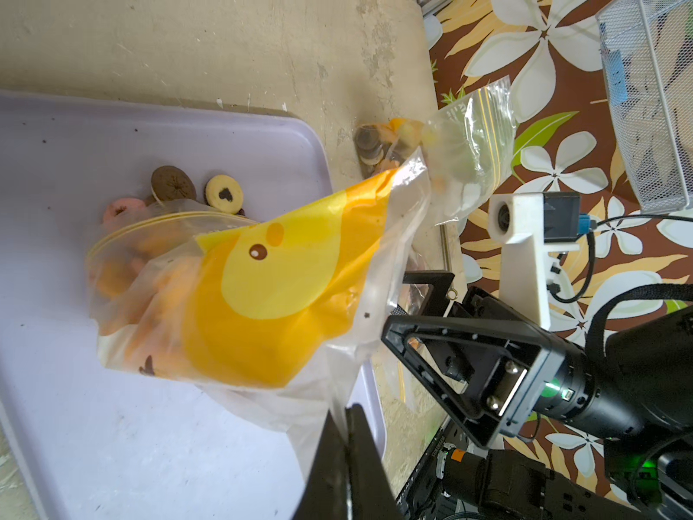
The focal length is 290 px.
Of pixel (599, 106) and pixel (377, 435), the camera is closer to pixel (377, 435).
Comparing how far pixel (567, 101) and pixel (48, 155) are from the camera, the farther is pixel (567, 101).
The distance from the camera to pixel (46, 310) is 0.161 meters.
From the lens, pixel (355, 99) is about 0.391 meters away.
Pixel (599, 106) and pixel (48, 155) sit about 0.704 meters from each other.
From where the picture was taken, pixel (184, 164) is about 0.219 meters away.
